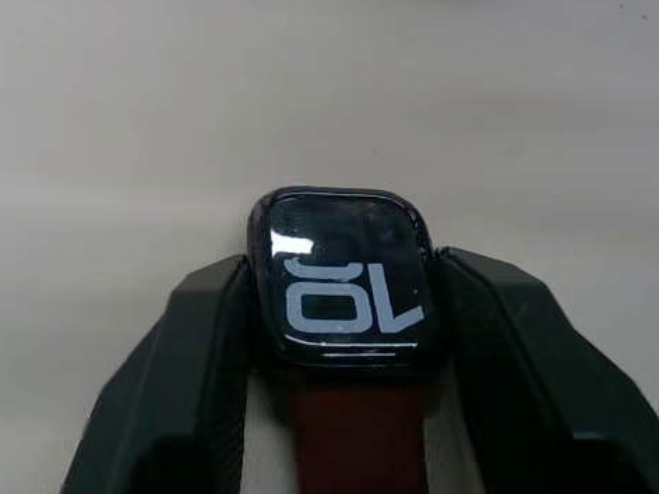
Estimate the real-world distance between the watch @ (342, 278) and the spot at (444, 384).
~2.5 cm

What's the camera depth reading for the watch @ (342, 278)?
~9.4 cm

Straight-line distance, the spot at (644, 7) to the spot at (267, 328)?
~17.7 cm

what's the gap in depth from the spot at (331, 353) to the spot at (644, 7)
~9.8 cm

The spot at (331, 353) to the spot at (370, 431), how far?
~1.4 cm

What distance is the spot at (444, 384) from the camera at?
~9.4 cm

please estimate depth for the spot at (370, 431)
~8.7 cm

